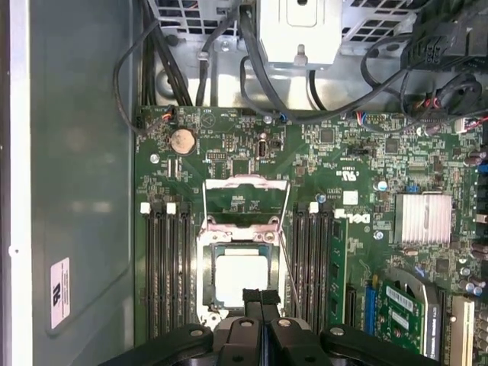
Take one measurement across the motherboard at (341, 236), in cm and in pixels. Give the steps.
True size ~ 31.0 cm
Endpoints: (135, 230), (482, 241)
Size in the image = sqrt((482 - 135)**2 + (241 - 230)**2) = 347 px
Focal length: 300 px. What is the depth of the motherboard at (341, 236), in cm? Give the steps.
Depth = focal length * true size / size in the image = 300 * 31.0 / 347 = 26.8 cm
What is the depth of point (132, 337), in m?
0.259
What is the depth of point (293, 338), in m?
0.102
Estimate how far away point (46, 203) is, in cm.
13.0
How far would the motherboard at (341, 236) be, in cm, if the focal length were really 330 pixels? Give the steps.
Depth = focal length * true size / size in the image = 330 * 31.0 / 347 = 29.5 cm
